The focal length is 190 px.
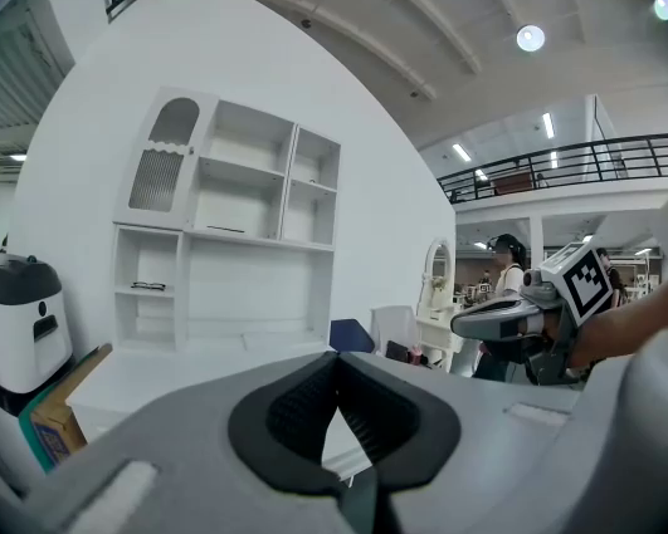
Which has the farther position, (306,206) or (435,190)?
(435,190)

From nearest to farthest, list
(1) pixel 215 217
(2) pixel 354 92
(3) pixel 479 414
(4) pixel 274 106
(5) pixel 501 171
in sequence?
(3) pixel 479 414
(1) pixel 215 217
(4) pixel 274 106
(2) pixel 354 92
(5) pixel 501 171

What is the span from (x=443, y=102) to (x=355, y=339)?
5.891 m

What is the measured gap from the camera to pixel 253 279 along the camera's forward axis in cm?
100.2

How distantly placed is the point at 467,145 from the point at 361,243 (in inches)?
198.52

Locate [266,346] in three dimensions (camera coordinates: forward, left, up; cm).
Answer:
(85.3, 32.6, -38.4)

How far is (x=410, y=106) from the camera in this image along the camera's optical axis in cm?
398.0

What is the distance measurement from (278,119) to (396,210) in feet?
3.889

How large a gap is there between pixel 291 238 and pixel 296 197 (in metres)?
0.249

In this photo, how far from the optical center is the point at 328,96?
118.3 centimetres

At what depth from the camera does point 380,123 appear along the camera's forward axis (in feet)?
4.907

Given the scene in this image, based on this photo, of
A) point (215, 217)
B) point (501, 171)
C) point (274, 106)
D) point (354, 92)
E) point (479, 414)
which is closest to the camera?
point (479, 414)

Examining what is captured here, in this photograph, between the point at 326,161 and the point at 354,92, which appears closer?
the point at 326,161

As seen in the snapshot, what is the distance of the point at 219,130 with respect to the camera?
32.54 inches

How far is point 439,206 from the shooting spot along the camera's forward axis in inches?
80.88

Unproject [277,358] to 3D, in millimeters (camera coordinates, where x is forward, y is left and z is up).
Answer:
(767, 245, -402)

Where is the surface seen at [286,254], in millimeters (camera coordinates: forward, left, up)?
(1097, 281, 74)

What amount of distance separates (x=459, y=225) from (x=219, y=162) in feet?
15.901

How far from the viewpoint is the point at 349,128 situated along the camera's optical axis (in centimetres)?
129.2

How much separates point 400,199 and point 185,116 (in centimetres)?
164.9

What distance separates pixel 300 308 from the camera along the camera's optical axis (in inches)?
45.34

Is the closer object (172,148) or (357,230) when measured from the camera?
(172,148)

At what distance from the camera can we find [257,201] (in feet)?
3.236
